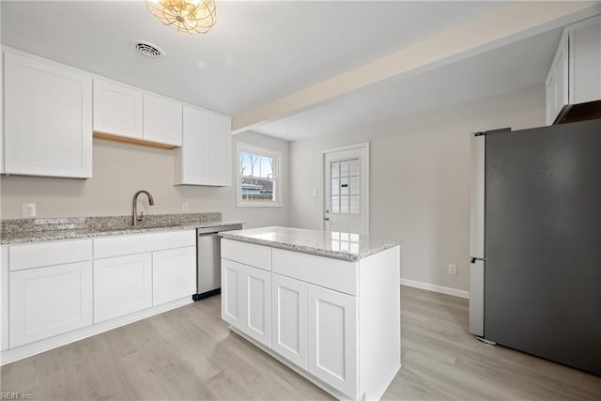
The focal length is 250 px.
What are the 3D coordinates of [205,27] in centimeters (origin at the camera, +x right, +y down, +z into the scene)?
(-62, -113, 163)

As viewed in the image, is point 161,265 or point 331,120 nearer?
point 161,265

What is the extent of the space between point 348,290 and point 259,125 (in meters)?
2.68

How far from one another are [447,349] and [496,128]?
95.3 inches

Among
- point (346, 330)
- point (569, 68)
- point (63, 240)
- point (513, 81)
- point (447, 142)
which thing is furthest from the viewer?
point (447, 142)

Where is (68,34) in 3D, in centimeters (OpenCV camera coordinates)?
(-172, -123, 184)

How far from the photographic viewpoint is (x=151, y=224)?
9.90 ft

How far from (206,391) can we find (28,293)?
1.57 metres

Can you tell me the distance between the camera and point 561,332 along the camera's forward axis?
5.72 ft

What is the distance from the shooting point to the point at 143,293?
248 centimetres

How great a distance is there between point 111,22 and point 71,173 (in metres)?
1.39

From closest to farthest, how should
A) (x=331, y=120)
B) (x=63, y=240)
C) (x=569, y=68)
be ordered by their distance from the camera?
(x=569, y=68), (x=63, y=240), (x=331, y=120)

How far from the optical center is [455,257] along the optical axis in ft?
10.1

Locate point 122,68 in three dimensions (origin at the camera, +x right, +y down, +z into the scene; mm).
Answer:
(-1647, -1225, 2309)

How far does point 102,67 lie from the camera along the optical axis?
229 cm

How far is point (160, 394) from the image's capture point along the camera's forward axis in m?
1.51

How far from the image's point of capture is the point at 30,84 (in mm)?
2066

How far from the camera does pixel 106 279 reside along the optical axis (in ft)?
7.39

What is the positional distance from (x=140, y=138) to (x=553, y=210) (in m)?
3.73

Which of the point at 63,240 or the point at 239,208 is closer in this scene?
the point at 63,240

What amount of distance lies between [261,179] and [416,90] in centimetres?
282

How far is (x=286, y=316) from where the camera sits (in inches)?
65.8

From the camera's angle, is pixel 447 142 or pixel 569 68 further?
pixel 447 142
